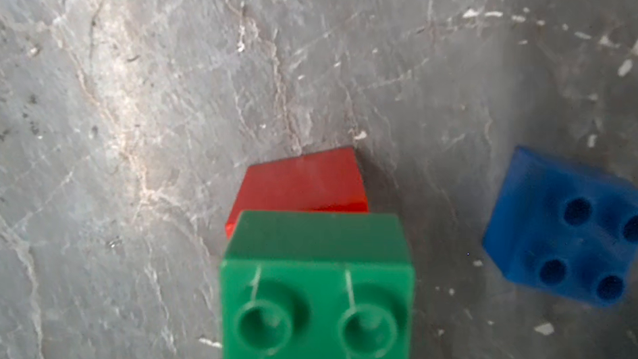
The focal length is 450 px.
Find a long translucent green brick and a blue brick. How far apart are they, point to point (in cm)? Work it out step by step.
Long translucent green brick: at (316, 273), depth ≈ 6.8 cm
Blue brick: at (572, 222), depth ≈ 11.6 cm
Difference in the image plane ≈ 6.5 cm
Depth difference = 11.6 − 6.8 = 4.8 cm
Distance = √(difference in the image plane² + depth difference²) = √(6.5² + 4.8²) = 8.1 cm
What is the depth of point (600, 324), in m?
0.148
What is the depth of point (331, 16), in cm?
12.7
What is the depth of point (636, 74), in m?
0.130
